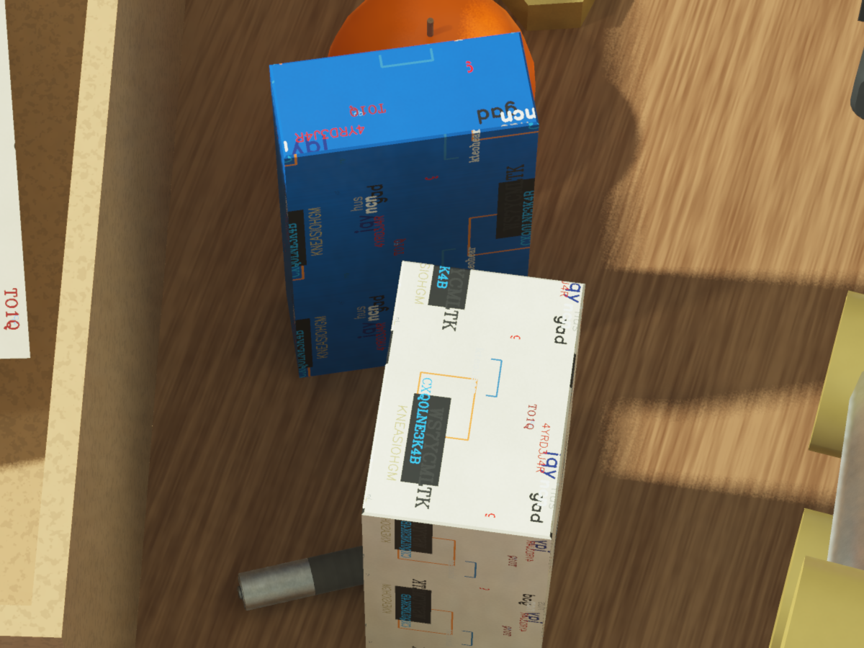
**Distance from the surface at <366, 39> to the surface at <124, 378>? Give it in meters.**
0.19 m.

**i need the depth for the box near <397, 182>
Give it in meters.**
1.13 m.

**Find which of the surface at <551, 428> and the surface at <163, 187> lies farther from the camera.**
The surface at <163, 187>.

**Please tell me the depth of the battery near <301, 578> as seen from the camera. Give it in meters.**
1.21 m.

